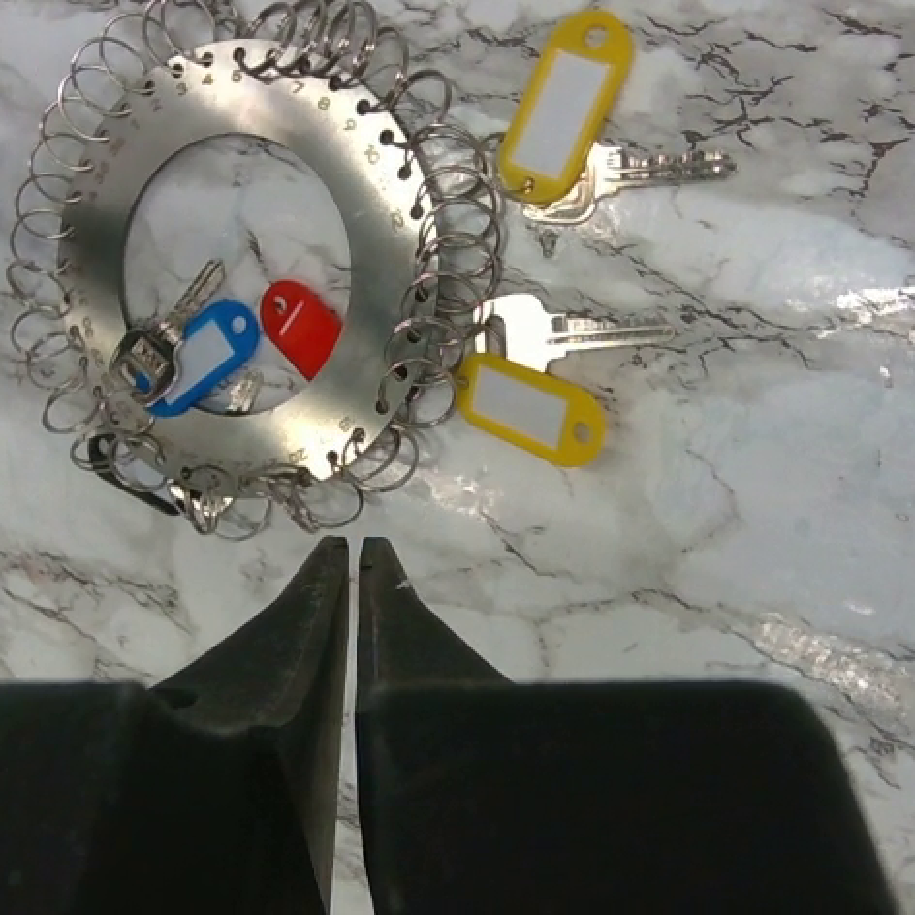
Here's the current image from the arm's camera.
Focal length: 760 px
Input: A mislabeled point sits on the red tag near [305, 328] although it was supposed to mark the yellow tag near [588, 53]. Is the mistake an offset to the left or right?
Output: left
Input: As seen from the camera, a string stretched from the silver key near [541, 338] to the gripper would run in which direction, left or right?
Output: left
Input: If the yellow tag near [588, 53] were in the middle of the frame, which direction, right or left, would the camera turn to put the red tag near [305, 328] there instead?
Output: left
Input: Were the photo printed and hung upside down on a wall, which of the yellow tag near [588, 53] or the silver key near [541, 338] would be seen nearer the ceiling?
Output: the silver key
